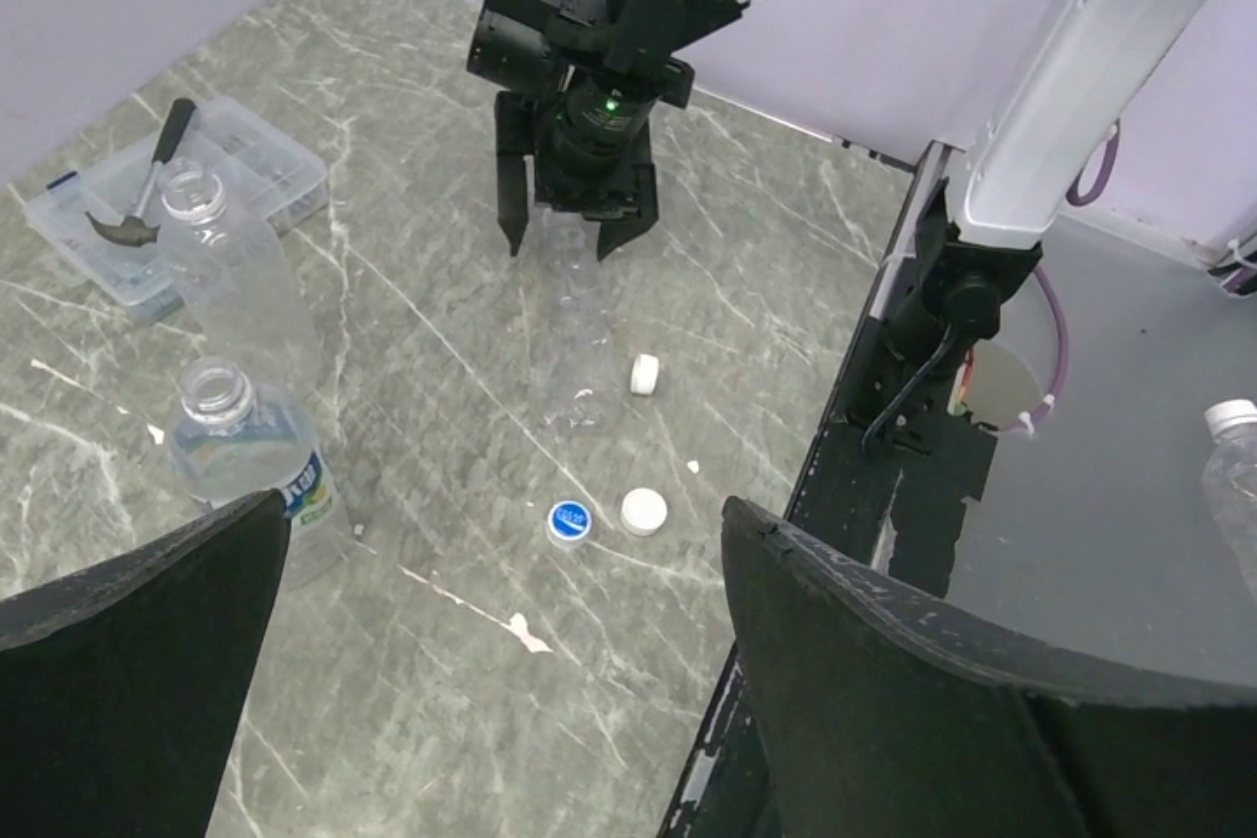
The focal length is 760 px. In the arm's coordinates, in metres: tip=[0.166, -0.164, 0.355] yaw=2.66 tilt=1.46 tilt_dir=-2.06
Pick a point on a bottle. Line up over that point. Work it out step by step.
Bottle: pixel (243, 440)
Spot straight below the gripper: (482, 771)
Gap right in the image ≈ -0.121 m
Gap up in the image ≈ 0.119 m
Image right, in the arm's axes = (cos(yaw), sin(yaw)) = (cos(2.66), sin(2.66)) = (-0.886, 0.463)
Image up, in the arm's axes = (-sin(yaw), cos(yaw)) = (-0.463, -0.886)
Move = gap right × image right + gap up × image up = -0.121 × (-0.886, 0.463) + 0.119 × (-0.463, -0.886) = (0.052, -0.161) m
Target = tip + move = (0.166, -0.164) + (0.052, -0.161) = (0.218, -0.325) m
Distance to move = √(0.052² + (-0.161)²) = 0.169 m
Lined up before moving (within 0.02 m)? 0.169 ≥ 0.02, so no
